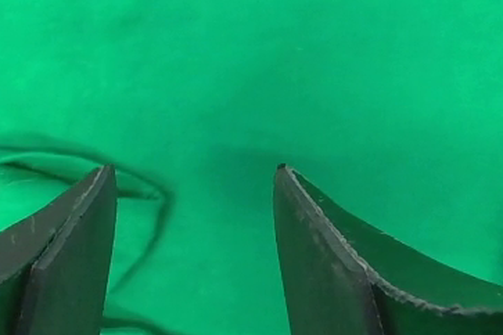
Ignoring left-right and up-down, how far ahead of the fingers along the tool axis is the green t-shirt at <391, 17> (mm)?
Approx. 48 mm.
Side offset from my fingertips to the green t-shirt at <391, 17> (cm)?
I'd say 6.0 cm right.
